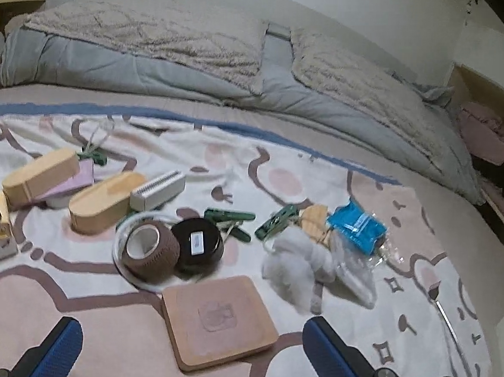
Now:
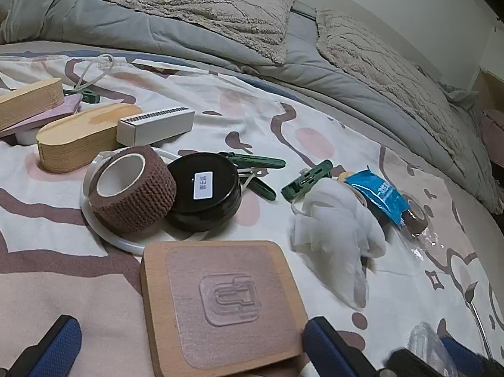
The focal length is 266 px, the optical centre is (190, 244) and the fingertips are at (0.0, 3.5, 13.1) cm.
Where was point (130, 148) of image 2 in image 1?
[144, 218]
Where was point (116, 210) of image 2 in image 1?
[143, 267]
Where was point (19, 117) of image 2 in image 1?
[48, 186]
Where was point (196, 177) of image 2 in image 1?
[192, 237]
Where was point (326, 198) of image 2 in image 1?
[287, 245]
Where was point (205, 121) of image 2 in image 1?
[194, 179]
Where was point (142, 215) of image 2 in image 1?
[160, 268]
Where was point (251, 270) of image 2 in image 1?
[231, 297]
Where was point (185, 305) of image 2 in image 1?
[191, 321]
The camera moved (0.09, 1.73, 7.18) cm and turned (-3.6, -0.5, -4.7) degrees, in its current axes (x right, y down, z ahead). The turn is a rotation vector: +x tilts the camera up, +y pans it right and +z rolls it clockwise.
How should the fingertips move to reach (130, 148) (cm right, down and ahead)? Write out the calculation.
Match in image 1: (144, 218)
Lens distortion: too large to triangulate
Estimated depth ≈ 13.2 cm
Right of the camera ≈ -3.2 cm
Down from the camera ≈ -5.1 cm
From the fingertips = (right, down, depth) - fingertips = (-3.2, -5.1, 13.2) - (0.0, 3.5, 13.1) = (-3.2, -8.6, 0.1) cm
Between the fingers? no
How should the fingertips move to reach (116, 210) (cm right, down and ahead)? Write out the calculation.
Match in image 1: (143, 267)
Lens distortion: small
Without the rotation = (143, 267) rotated by (3.6, 0.5, 4.7) degrees = (144, 246)
Shift in y = 246 - 210 = 36 px
Pixels from centre = 246 - 244 = 2 px
Depth = (focal length × move down - pixels from centre × move ahead) / shift = (266 × 1.73 - 2 × 7.18) / 36 = (460.18 - 14.36) / 36 = 445.82 / 36 = 12.4 cm
Right of the camera ≈ -3.6 cm
Down from the camera ≈ -1.7 cm
From the fingertips = (right, down, depth) - fingertips = (-3.6, -1.7, 12.4) - (0.0, 3.5, 13.1) = (-3.6, -5.2, -0.7) cm
Between the fingers? no
